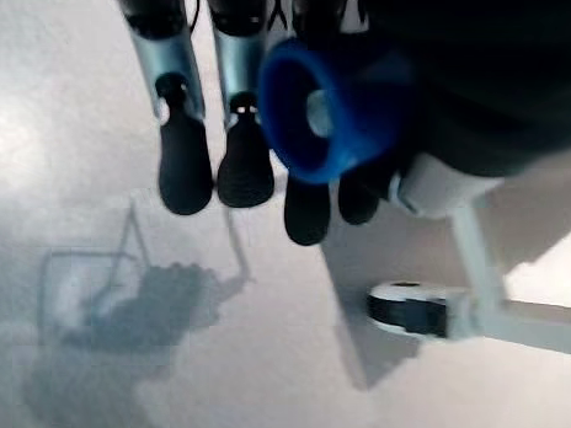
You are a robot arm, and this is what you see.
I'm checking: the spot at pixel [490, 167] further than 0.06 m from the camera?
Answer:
yes
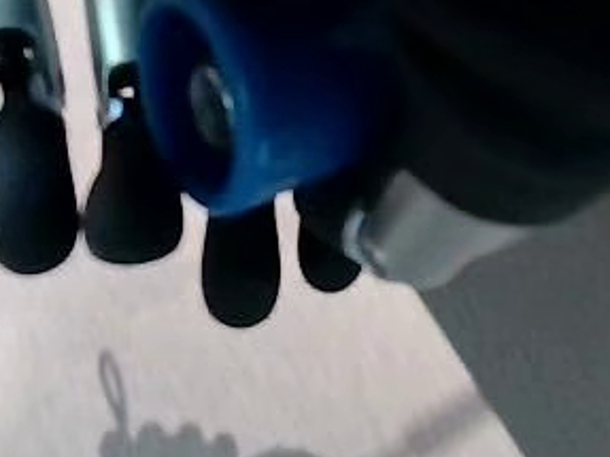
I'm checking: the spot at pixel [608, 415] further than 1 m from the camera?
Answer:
no
